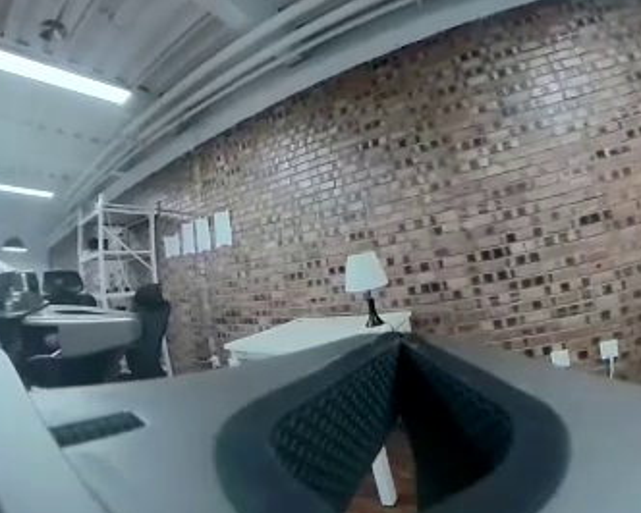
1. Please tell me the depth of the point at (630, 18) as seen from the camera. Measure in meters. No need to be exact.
approx. 0.6 m
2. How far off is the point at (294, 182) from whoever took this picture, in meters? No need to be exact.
approx. 2.0 m
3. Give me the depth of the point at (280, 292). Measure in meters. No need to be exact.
approx. 2.1 m
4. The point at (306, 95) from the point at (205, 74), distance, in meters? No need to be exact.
approx. 0.8 m
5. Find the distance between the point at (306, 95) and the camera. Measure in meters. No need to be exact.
approx. 1.9 m
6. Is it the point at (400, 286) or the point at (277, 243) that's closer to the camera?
the point at (400, 286)
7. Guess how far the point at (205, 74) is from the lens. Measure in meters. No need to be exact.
approx. 1.8 m
